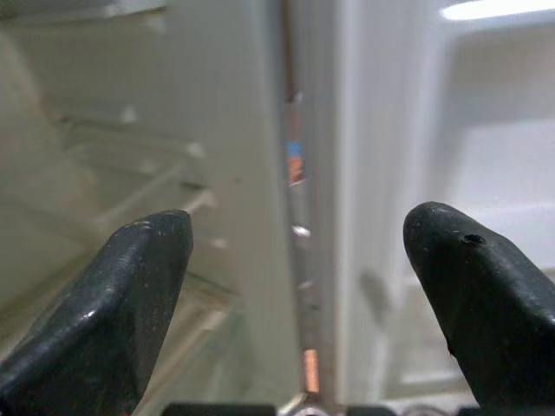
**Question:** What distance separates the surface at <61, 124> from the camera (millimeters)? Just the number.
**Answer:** 441

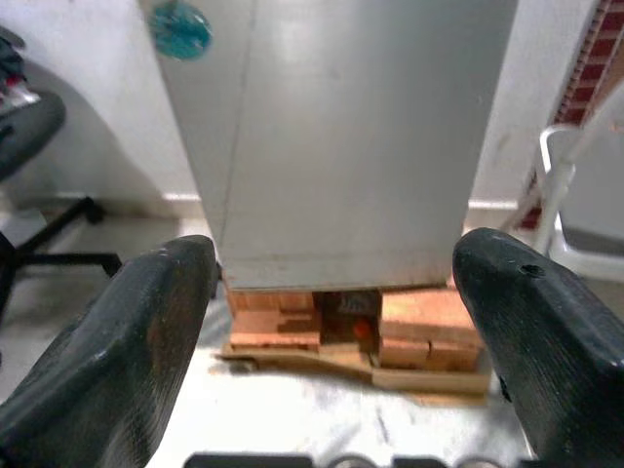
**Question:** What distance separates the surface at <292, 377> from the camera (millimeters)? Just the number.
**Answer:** 874

